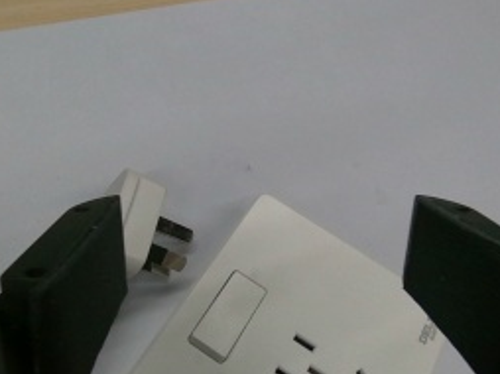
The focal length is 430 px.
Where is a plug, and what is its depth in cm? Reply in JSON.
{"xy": [140, 193], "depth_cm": 15.0}
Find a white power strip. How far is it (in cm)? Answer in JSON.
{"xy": [282, 371], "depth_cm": 14.0}
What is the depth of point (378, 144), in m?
0.213
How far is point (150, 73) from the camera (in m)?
0.214
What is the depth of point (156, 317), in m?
0.166
